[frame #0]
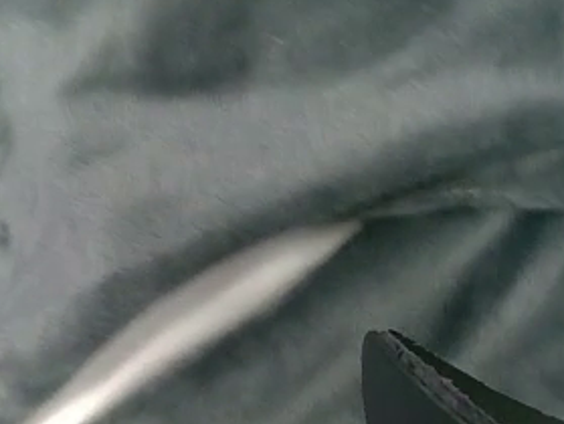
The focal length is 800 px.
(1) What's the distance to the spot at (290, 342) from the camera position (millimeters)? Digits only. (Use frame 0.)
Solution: 214
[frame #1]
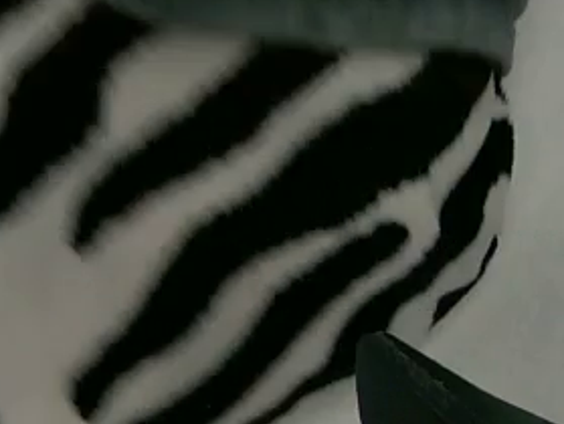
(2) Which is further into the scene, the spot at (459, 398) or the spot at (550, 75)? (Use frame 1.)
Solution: spot at (550, 75)
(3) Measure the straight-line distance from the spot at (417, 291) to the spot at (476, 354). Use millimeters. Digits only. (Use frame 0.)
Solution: 22
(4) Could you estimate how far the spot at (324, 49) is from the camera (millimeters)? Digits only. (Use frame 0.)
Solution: 210
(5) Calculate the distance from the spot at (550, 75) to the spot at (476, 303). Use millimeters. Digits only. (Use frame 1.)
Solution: 161
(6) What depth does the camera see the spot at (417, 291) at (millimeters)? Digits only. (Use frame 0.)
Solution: 211
